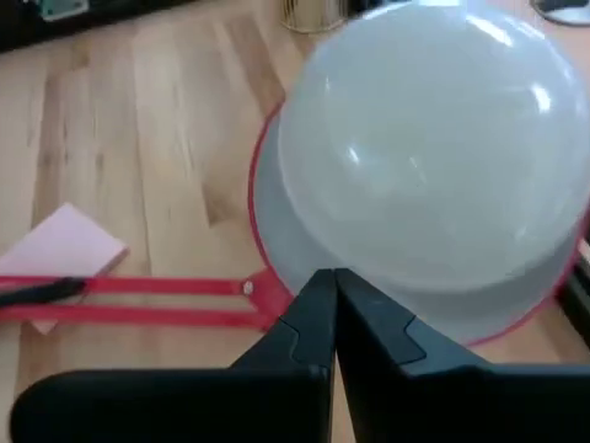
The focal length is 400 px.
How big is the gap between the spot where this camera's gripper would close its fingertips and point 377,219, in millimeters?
22

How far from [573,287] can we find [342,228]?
0.196m

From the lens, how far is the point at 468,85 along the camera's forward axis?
4.65 inches

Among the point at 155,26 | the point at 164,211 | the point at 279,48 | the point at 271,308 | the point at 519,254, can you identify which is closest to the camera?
the point at 519,254

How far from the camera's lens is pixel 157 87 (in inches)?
15.80

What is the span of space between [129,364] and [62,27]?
415 millimetres

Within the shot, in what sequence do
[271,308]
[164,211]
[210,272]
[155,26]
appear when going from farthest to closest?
[155,26], [164,211], [210,272], [271,308]

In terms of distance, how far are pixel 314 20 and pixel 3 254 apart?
355 mm

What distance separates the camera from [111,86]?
0.412 m

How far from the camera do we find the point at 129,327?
268 millimetres

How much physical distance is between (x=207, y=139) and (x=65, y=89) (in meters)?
0.186

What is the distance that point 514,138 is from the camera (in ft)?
0.371

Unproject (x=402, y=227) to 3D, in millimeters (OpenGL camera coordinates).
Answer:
(30, -2, -112)

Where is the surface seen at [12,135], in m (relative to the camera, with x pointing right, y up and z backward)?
(-0.271, 0.082, -0.391)

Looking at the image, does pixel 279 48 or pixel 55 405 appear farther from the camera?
pixel 279 48

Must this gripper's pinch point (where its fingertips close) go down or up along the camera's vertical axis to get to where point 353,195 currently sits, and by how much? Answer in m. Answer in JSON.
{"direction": "up", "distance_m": 0.026}

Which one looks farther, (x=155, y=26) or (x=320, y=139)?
(x=155, y=26)

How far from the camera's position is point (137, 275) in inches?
11.39

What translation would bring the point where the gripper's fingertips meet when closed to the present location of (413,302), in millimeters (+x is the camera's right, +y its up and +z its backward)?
(20, -4, -4)

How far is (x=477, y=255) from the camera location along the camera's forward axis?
0.356ft

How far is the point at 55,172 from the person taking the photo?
356 mm

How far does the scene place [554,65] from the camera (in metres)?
0.117

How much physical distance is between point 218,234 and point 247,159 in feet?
0.241

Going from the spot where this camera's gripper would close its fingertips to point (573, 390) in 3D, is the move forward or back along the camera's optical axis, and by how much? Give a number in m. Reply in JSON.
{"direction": "back", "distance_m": 0.074}

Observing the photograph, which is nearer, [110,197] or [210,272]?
[210,272]

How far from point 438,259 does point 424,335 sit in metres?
0.046

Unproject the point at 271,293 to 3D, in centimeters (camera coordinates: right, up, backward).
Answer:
(-1.5, -4.5, -24.9)
